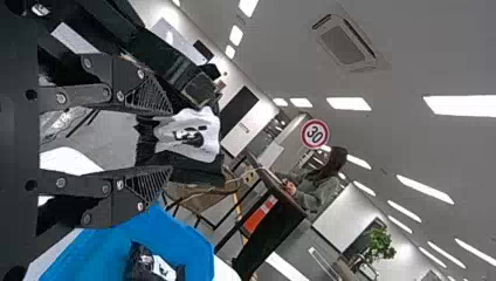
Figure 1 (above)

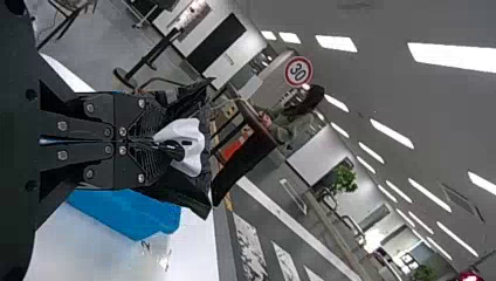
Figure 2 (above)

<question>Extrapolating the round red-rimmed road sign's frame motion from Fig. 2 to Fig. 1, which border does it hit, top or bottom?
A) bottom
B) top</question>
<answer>A) bottom</answer>
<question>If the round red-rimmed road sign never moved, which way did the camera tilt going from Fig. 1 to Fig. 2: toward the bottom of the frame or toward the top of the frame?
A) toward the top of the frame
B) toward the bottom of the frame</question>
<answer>B) toward the bottom of the frame</answer>
